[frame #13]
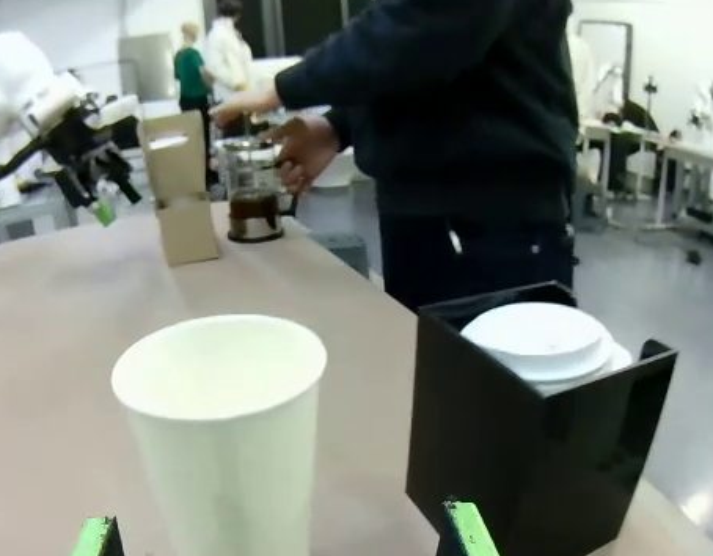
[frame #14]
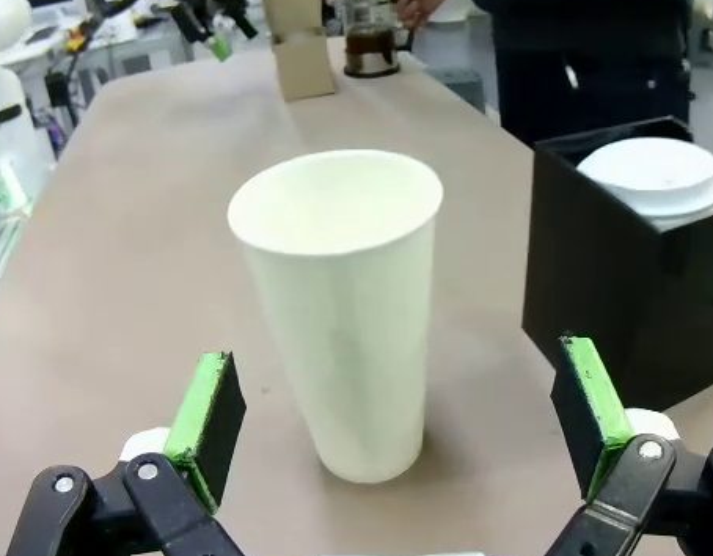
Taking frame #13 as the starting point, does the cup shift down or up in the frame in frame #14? up
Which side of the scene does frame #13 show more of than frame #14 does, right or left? right
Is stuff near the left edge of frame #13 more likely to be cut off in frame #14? no
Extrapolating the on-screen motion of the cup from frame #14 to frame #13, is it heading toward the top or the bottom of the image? the bottom
